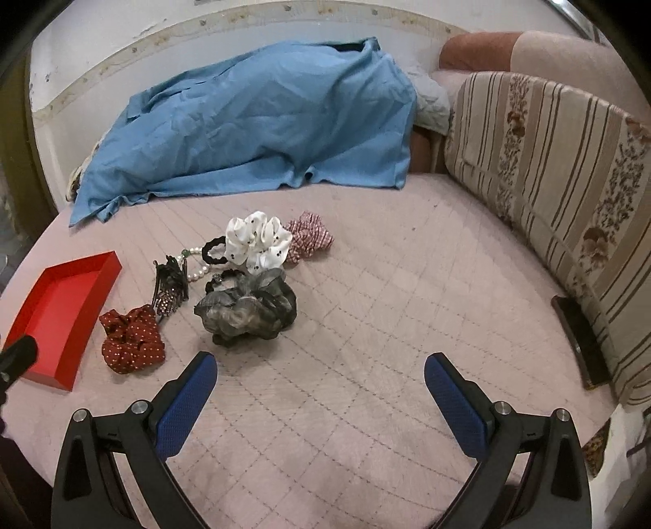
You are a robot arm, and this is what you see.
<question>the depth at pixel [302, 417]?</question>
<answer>0.187m</answer>
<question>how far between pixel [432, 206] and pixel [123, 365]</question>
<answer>0.561m</answer>
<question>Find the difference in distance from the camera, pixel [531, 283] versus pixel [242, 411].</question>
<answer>0.107m</answer>
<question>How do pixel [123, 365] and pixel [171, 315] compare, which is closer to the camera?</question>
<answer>Pixel [123, 365]</answer>
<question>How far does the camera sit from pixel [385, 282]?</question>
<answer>0.304m</answer>
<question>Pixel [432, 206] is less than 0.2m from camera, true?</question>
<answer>No</answer>
